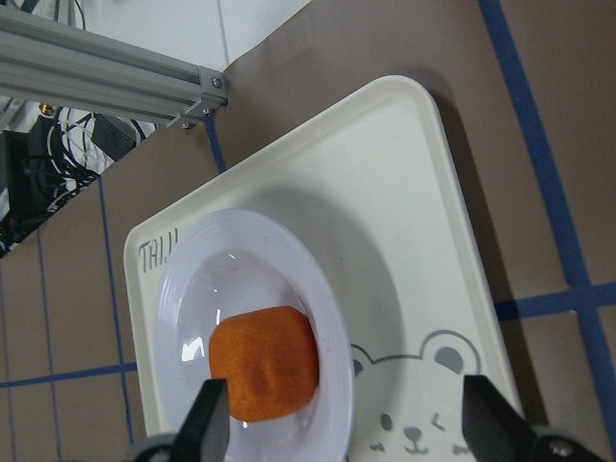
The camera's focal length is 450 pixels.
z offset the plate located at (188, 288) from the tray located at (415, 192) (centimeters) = 11.6
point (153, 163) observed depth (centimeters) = 47.4
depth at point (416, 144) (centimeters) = 26.7
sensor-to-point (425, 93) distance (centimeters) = 25.7
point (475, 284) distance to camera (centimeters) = 24.2
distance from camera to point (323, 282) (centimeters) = 27.5
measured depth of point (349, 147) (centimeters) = 30.0
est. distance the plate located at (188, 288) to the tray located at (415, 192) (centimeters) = 21.6
